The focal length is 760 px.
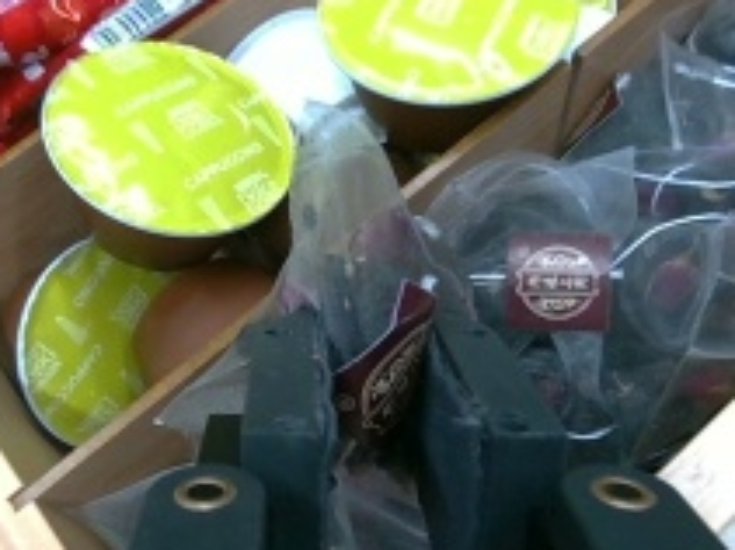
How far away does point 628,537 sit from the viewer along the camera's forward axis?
65mm

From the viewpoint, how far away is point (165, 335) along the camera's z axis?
164 millimetres

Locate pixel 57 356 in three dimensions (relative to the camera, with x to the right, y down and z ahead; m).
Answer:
(-0.070, 0.018, 0.165)

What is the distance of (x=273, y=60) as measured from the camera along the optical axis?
191mm

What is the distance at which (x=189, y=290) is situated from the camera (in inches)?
6.59

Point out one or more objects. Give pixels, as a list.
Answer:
- clear tea bag (357, 255)

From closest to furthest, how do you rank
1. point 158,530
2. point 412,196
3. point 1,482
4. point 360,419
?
1. point 158,530
2. point 360,419
3. point 1,482
4. point 412,196

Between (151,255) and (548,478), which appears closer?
(548,478)

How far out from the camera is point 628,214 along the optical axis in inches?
6.38

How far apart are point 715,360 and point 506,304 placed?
0.040m

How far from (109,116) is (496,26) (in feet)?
0.263

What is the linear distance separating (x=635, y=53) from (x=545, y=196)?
42mm

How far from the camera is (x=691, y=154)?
0.165 m

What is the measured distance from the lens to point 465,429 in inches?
3.12

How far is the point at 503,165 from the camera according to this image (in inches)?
6.46

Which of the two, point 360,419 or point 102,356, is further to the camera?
point 102,356

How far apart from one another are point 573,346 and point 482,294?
0.069ft

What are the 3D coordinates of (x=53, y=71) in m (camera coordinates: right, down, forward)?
(-0.079, -0.051, 0.188)
